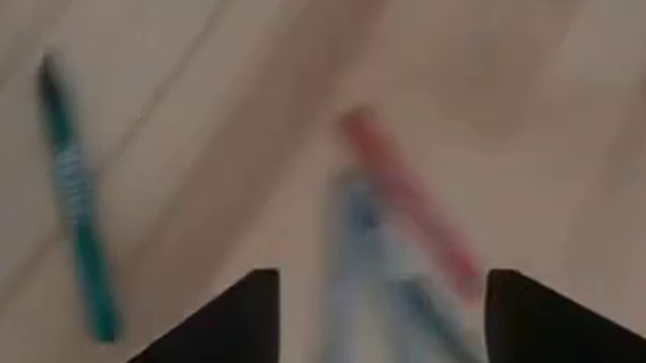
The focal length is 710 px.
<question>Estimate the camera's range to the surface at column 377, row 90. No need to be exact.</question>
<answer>25 centimeters.</answer>
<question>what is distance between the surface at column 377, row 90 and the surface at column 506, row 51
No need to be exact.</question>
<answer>6 centimeters.</answer>
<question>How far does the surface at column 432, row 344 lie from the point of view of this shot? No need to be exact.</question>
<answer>25 centimeters.</answer>
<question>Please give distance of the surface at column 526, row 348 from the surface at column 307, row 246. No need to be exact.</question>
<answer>15 centimeters.</answer>
